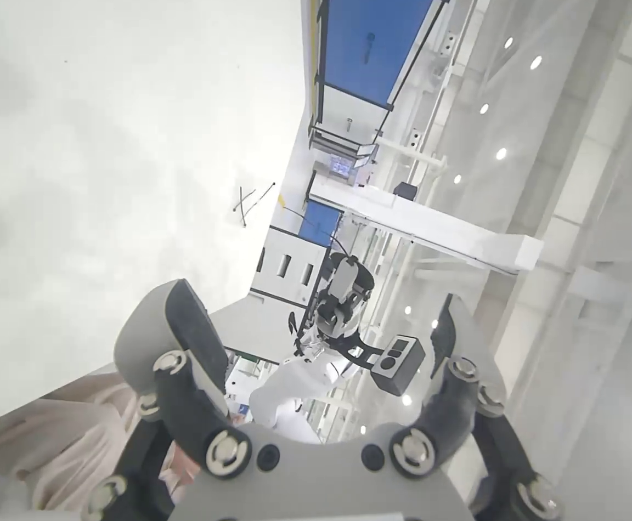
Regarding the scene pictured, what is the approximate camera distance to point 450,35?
5051 mm

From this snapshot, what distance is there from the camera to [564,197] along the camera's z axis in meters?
3.408

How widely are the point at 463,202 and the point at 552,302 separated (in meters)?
2.454

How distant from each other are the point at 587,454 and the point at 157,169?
15.224 feet

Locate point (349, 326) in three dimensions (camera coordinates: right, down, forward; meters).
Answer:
(0.047, 0.091, 0.331)

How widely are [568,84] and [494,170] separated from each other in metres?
1.492

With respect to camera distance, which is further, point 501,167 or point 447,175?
point 447,175

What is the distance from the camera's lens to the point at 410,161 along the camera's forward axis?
221.07 inches

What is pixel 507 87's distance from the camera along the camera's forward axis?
4.806m

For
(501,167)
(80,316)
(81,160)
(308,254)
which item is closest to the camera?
(81,160)

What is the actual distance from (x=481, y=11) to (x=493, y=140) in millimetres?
2629

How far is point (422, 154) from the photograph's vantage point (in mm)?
5149

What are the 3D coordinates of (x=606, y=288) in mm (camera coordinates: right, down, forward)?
(3610, 340, 2870)

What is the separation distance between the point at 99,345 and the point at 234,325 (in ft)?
3.524

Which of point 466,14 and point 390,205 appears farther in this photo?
point 466,14

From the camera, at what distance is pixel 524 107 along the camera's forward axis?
14.240 feet

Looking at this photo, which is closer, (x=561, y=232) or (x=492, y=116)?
(x=561, y=232)

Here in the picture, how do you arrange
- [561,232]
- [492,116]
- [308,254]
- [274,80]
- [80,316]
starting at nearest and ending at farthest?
[80,316] → [274,80] → [308,254] → [561,232] → [492,116]

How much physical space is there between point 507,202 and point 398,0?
11.499 ft

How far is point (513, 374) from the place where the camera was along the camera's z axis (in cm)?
333.5

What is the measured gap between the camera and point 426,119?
5485mm

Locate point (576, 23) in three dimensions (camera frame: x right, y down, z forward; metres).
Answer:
(4.040, -3.693, 3.770)

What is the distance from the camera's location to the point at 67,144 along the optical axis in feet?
0.522
